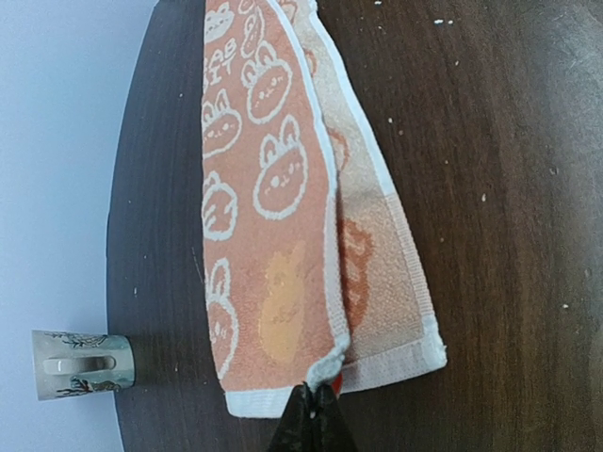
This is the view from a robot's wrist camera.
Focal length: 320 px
From this vantage point, how far off is pixel x=227, y=285?
Roughly 195 mm
From this vantage point, how far off is pixel x=276, y=153?
Roughly 189 mm
From this vantage point, how far off is pixel x=546, y=68?
Roughly 100 mm
